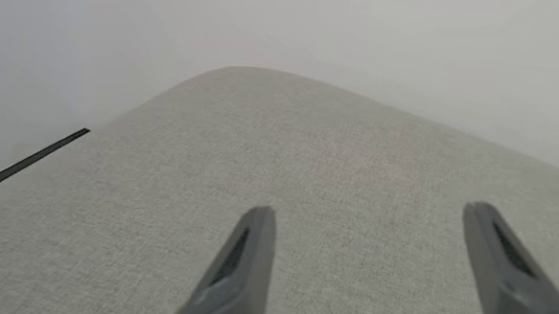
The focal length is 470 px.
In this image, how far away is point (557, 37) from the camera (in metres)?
0.56

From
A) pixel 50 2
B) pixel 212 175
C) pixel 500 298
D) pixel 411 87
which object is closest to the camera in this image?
pixel 500 298

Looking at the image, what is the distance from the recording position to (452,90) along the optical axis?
2.146ft

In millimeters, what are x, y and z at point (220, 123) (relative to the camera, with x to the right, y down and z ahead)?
(-49, -29, 428)

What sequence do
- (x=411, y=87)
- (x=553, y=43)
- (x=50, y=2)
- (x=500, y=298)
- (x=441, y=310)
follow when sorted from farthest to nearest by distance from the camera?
1. (x=50, y=2)
2. (x=411, y=87)
3. (x=553, y=43)
4. (x=441, y=310)
5. (x=500, y=298)

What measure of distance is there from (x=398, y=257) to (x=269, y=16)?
51.7 centimetres

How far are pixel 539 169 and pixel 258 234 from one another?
0.43 metres

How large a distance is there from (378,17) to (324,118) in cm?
27.1

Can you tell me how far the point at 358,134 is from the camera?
17.14 inches

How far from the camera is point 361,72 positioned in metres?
0.70

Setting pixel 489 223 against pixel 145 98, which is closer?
pixel 489 223

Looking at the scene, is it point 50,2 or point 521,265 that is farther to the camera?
point 50,2

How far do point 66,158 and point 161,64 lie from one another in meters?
0.51

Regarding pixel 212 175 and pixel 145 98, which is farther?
pixel 145 98

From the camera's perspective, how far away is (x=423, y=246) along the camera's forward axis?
30.6 cm

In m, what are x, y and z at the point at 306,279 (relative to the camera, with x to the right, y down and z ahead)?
(0.016, 0.072, 0.273)

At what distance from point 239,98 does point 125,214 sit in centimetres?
20.0

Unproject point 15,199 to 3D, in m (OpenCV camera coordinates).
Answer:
(-0.161, 0.027, 0.323)

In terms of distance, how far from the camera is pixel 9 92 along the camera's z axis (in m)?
0.80

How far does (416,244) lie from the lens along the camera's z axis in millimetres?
307

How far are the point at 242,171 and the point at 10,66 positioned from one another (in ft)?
1.89

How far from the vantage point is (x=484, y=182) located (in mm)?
392

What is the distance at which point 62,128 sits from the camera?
0.94 meters
